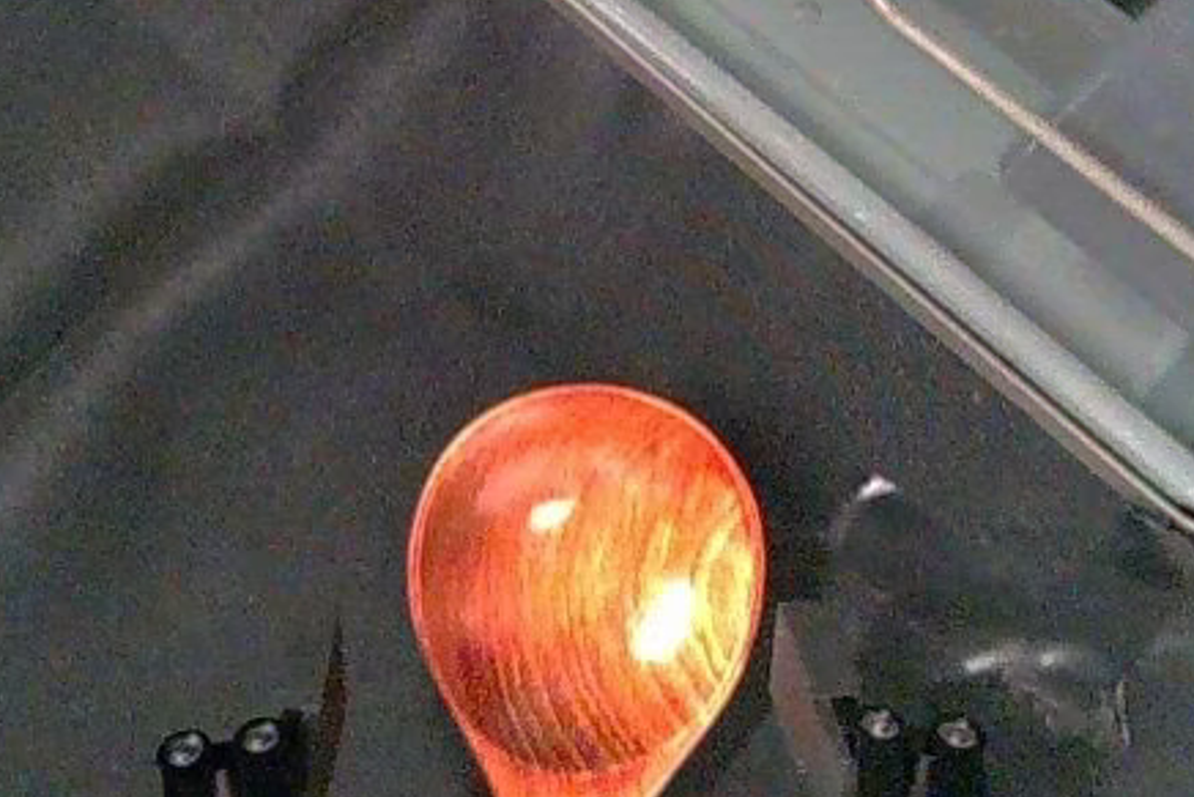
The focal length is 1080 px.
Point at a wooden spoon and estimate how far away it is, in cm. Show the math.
Pixel: (587, 524)
Edge pixels: (414, 624), (757, 624)
Apparent size = 757 − 414 = 343 px
Real size ≈ 5.9 cm
Depth = focal length × real size / apparent size = 1080 × 5.9 / 343 = 18.6 cm
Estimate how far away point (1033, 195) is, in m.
0.170
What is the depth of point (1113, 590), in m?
0.196
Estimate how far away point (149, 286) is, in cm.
22.5
